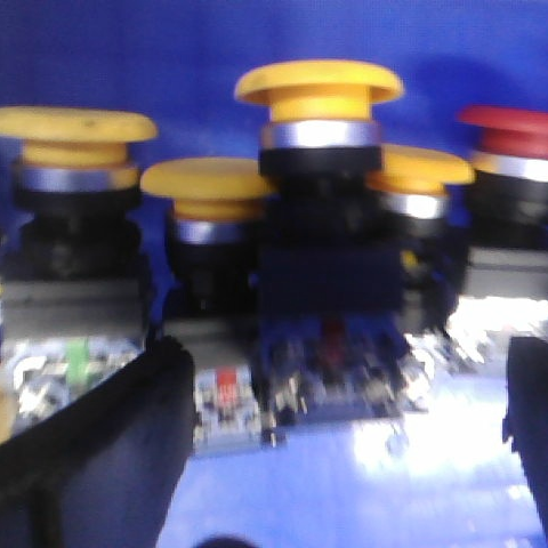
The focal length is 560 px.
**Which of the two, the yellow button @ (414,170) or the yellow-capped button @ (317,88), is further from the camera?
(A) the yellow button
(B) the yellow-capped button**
(A)

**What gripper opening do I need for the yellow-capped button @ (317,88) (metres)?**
0.012 m

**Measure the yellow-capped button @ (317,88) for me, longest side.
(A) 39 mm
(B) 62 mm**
(A)

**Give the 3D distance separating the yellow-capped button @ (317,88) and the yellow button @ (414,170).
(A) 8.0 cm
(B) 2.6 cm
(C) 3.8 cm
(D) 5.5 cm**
(C)

